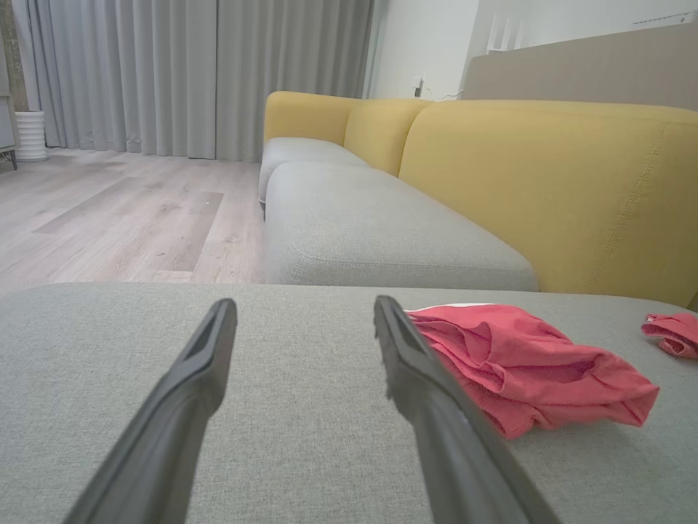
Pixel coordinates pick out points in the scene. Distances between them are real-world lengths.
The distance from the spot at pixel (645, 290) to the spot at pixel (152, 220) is 1837 millimeters.
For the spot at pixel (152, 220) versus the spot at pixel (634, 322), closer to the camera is the spot at pixel (634, 322).
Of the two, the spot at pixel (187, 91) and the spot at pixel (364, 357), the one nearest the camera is the spot at pixel (364, 357).
